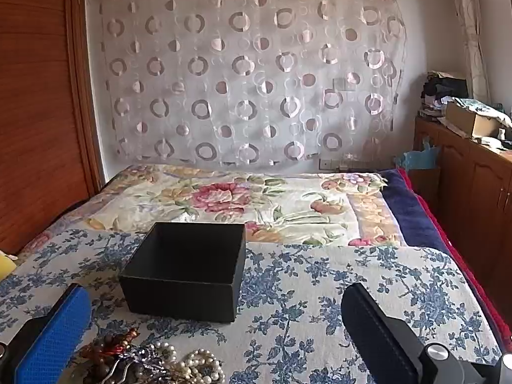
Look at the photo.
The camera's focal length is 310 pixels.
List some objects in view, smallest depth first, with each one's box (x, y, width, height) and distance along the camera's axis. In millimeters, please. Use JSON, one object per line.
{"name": "black open box", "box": [119, 222, 127, 101], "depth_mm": 405}
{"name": "floral blanket", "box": [20, 165, 384, 94], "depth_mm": 1134}
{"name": "blue plastic bag", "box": [395, 137, 44, 34], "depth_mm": 1556}
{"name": "cardboard box", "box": [407, 168, 34, 43], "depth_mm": 1564}

